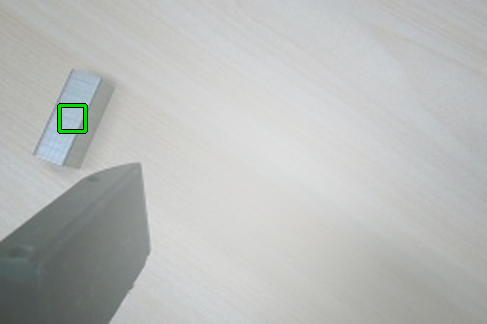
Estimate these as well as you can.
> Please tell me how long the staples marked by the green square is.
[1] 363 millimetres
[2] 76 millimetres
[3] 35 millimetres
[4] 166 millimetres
[3]
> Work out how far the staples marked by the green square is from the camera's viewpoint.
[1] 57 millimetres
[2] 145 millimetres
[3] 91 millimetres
[2]
